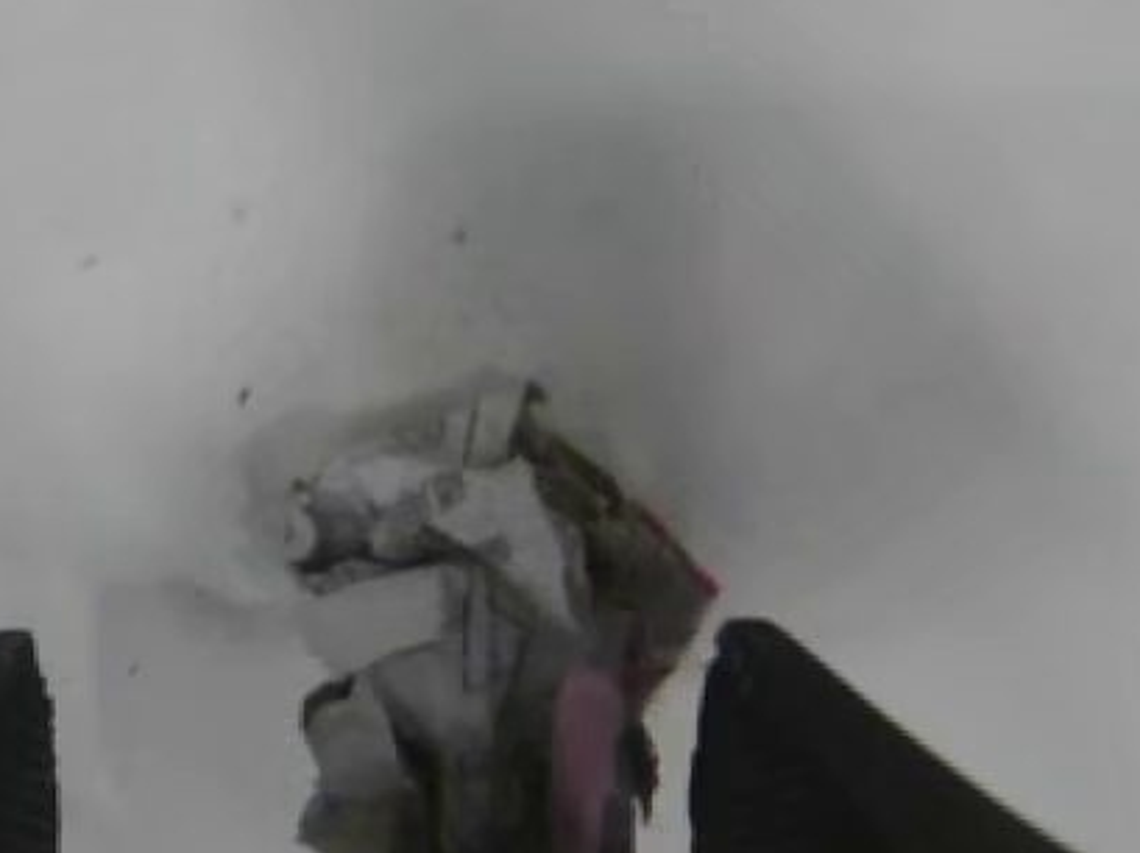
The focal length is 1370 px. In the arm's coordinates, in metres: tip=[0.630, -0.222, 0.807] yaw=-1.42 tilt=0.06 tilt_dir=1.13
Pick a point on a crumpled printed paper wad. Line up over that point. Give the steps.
Crumpled printed paper wad: pixel (472, 698)
Spot straight below the gripper: (365, 665)
Offset right in the picture ≈ 0.008 m
Offset up in the picture ≈ 0.008 m, after correcting for the viewing angle (in raw pixels, the point is below the landing spot)
Picture right, in the arm's axes = (cos(yaw), sin(yaw)) = (cos(-1.42), sin(-1.42)) = (0.150, -0.989)
Picture up, in the arm's axes = (-sin(yaw), cos(yaw)) = (0.989, 0.150)
Move = offset right × picture right + offset up × picture up = 0.008 × (0.150, -0.989) + 0.008 × (0.989, 0.150) = (0.009, -0.007) m
Target = tip + move = (0.630, -0.222) + (0.009, -0.007) = (0.639, -0.229) m
Distance to move = √(0.009² + (-0.007)²) = 0.011 m
Lined up already (within 0.02 m)? 0.011 < 0.02, so yes
